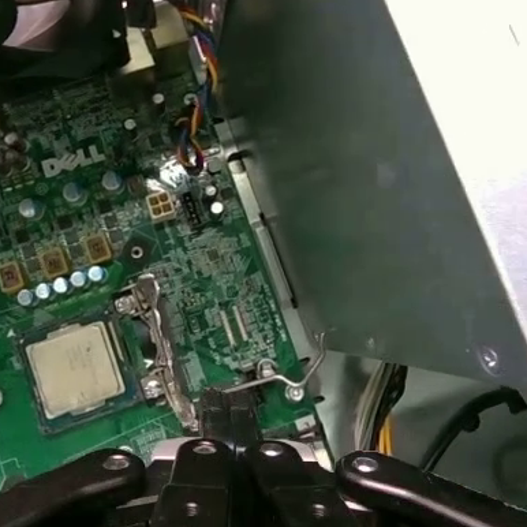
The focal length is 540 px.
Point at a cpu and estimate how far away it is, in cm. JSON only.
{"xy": [74, 367], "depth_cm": 21.5}
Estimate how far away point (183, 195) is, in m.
0.225
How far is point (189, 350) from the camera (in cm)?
22.6
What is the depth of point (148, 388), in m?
0.221
